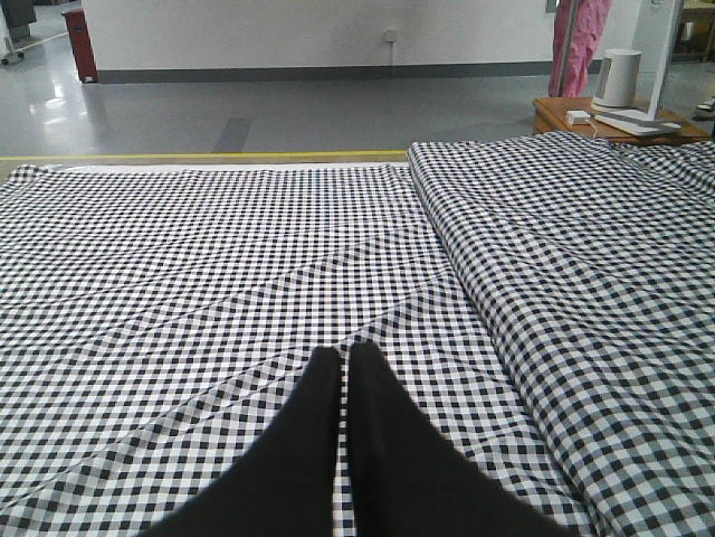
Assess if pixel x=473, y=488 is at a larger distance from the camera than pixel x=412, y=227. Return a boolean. false
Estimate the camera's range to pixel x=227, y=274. about 1013 millimetres
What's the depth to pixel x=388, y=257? about 1051 millimetres
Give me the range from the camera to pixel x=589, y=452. about 570 millimetres
